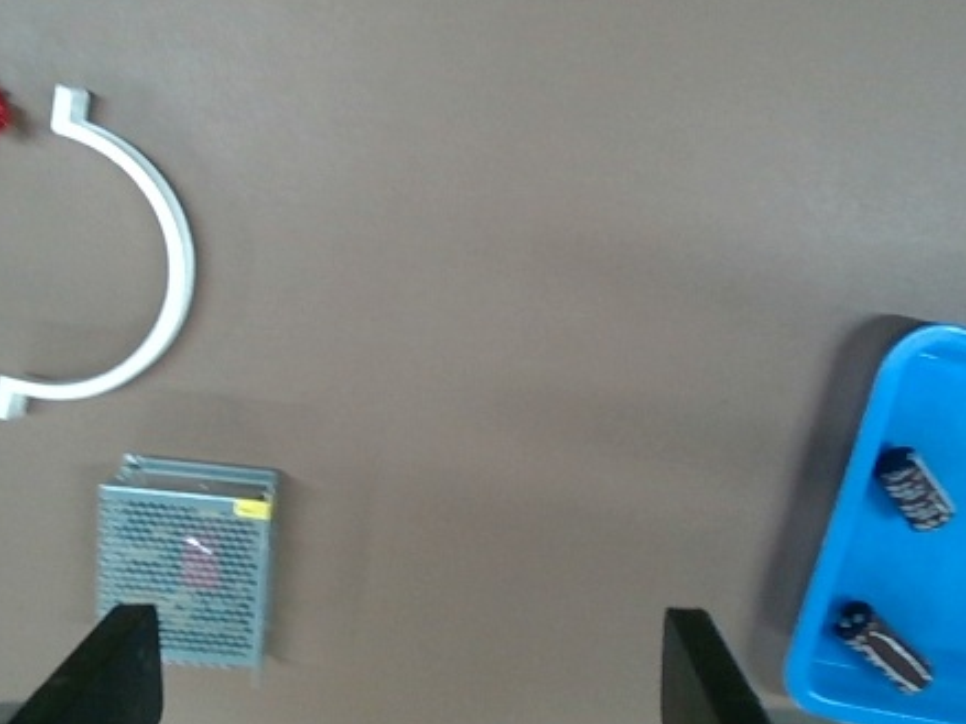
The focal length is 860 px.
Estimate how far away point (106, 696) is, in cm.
12.8
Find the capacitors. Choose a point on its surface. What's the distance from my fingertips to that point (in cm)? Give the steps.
Where the fingertips would meet: pixel (411, 653), depth ~ 16.4 cm
Capacitors: pixel (914, 487), depth ~ 51.4 cm
Forward = object depth - fingertip depth = 51.4 - 16.4 = 35.0 cm
Right of the fingertips ~ 28.3 cm
Down from the fingertips ~ 3.3 cm
Straight-line distance = sqrt(forward**2 + right**2 + down**2) = sqrt(35.0**2 + 28.3**2 + 3.3**2) = 45.1 cm
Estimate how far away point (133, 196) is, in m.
0.502
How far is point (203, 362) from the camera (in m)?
0.521
